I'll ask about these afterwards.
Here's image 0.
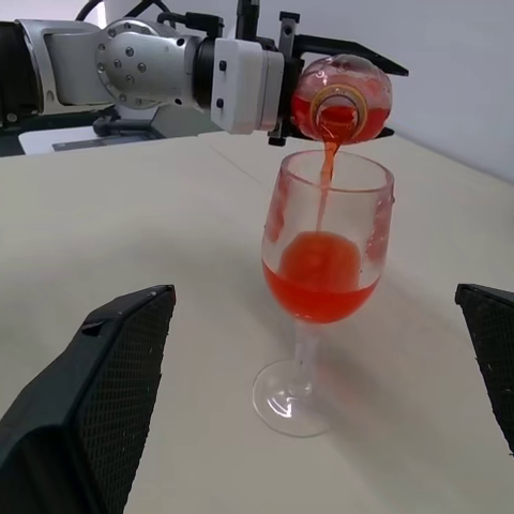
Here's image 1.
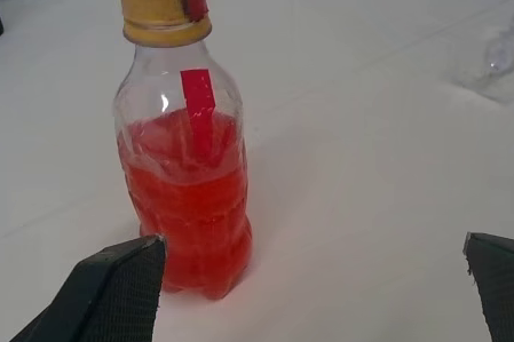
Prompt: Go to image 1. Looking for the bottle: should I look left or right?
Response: Left

